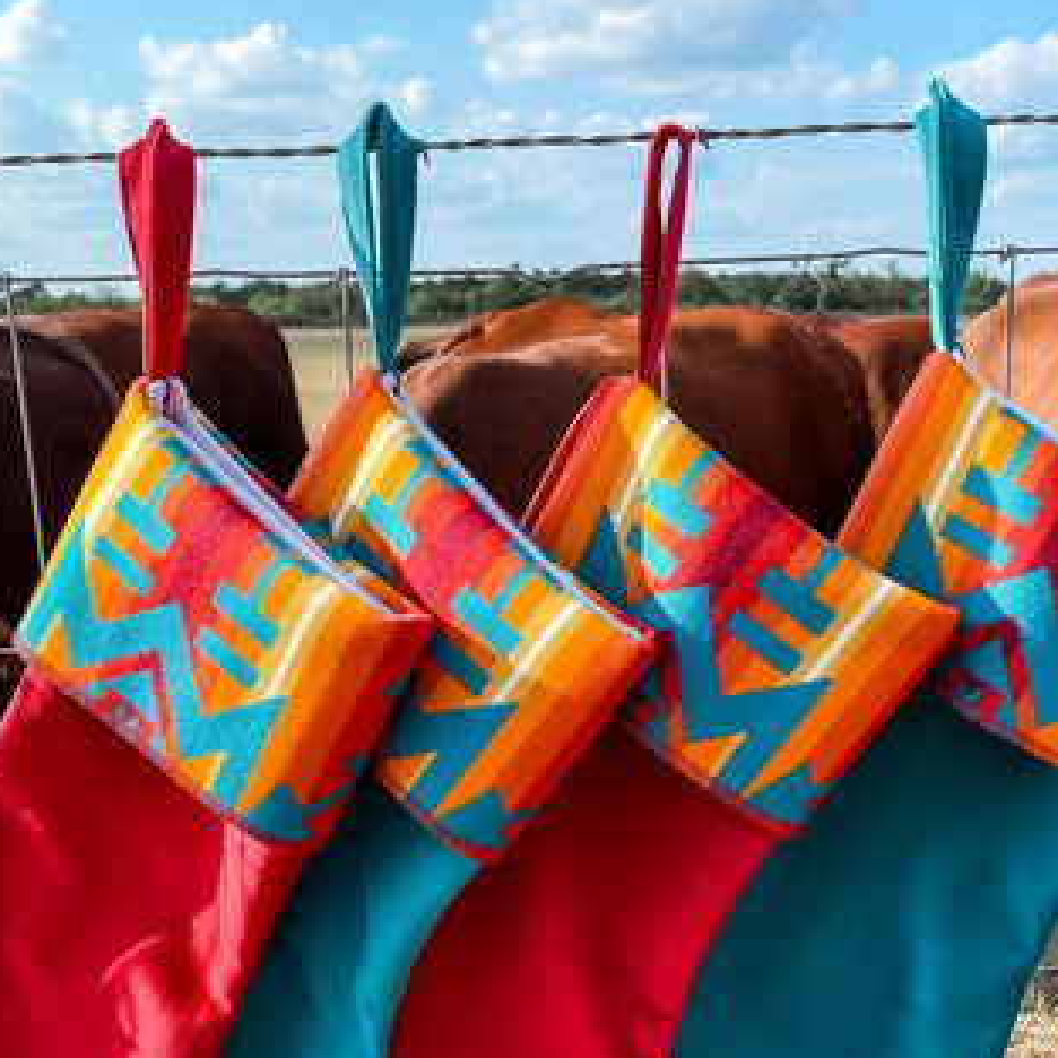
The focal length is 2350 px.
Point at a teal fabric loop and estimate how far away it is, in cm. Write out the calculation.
Location: (951, 201)
Edge pixels: (947, 86), (947, 347)
Span in the image = 347 - 86 = 261 px
Real span: about 10.8 cm
Depth = focal length * real span / span in the image = 2350 * 10.8 / 261 = 97.2 cm
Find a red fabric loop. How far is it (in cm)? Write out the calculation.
Location: (161, 239)
Edge pixels: (157, 120), (164, 378)
Span in the image = sqrt((164 - 157)^2 + (378 - 120)^2) = 258 px
Real span: about 10.9 cm
Depth = focal length * real span / span in the image = 2350 * 10.9 / 258 = 99.3 cm
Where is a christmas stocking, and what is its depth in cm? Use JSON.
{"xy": [957, 808], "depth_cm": 99.7}
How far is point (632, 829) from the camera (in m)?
0.994
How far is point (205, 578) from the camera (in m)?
0.952
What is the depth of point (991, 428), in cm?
95.7
